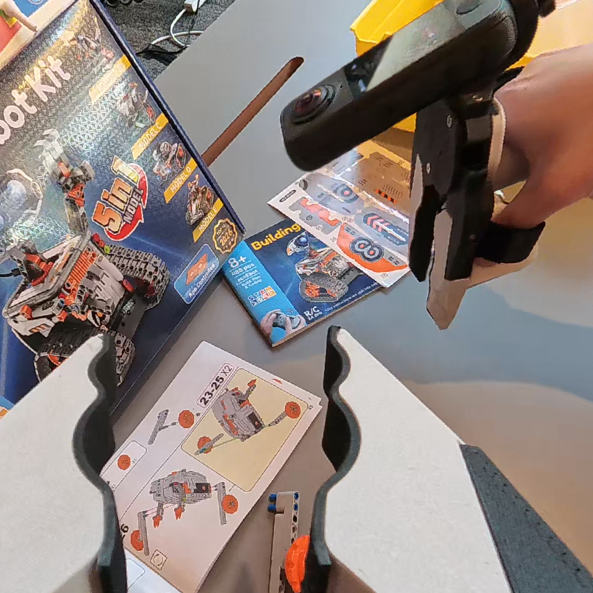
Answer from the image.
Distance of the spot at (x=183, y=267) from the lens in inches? 17.2
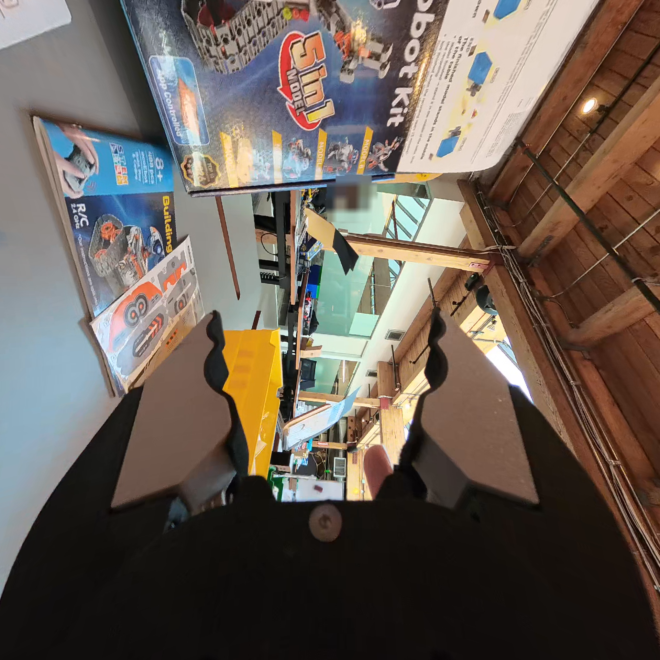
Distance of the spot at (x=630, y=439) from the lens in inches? 84.3
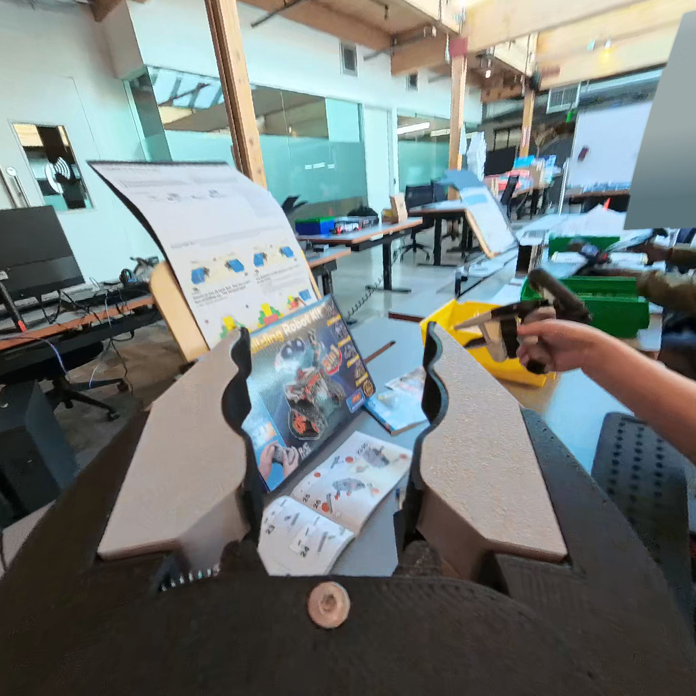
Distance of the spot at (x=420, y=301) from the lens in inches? 53.5
